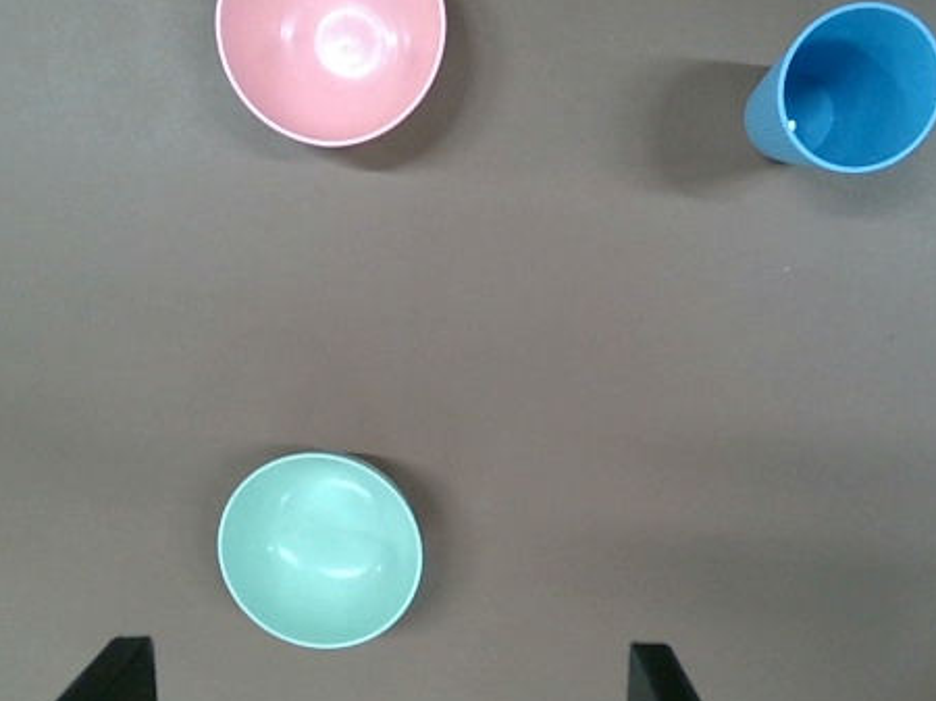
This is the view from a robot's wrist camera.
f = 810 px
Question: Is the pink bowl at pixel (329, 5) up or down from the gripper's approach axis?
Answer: up

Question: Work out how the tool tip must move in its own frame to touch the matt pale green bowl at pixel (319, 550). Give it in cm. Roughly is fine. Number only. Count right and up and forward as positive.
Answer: [-8, -12, 40]

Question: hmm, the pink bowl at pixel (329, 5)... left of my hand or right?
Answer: left

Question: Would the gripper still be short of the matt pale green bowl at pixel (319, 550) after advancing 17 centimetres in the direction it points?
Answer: Yes.

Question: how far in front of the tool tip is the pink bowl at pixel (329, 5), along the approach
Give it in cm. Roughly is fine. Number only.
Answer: 37

